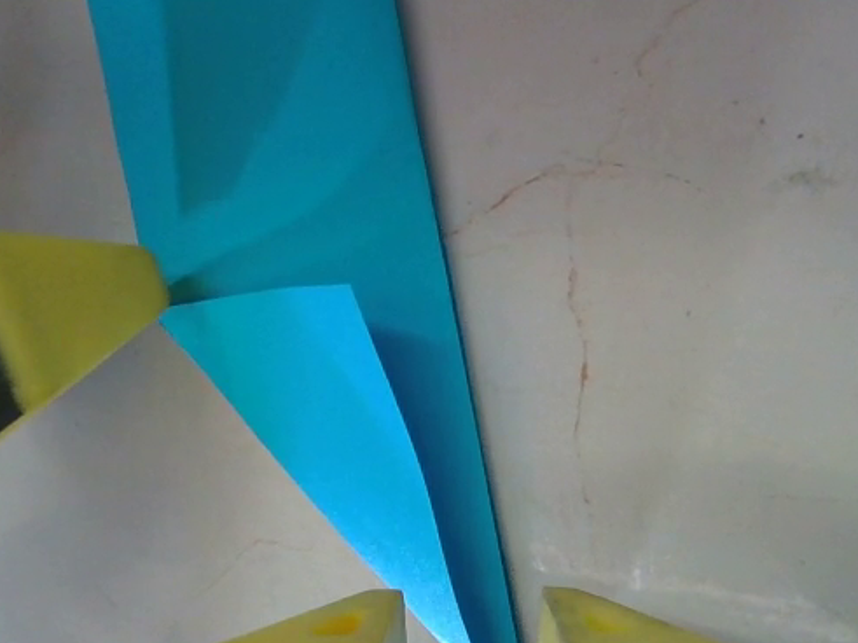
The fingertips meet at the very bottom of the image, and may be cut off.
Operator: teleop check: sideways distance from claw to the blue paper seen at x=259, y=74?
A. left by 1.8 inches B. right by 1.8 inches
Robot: A
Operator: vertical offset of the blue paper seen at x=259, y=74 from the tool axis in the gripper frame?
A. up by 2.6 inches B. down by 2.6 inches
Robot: A
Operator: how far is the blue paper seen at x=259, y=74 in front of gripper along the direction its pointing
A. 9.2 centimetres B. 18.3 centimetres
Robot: A
